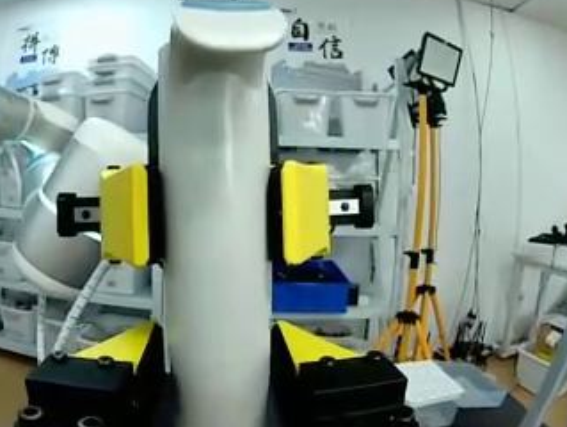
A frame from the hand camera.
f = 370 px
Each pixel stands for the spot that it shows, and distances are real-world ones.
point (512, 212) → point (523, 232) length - 20 cm
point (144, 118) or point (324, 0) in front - Point (144, 118)
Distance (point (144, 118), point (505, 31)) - 284 cm
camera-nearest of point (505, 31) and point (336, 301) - Point (336, 301)
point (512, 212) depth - 247 cm
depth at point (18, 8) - 208 cm
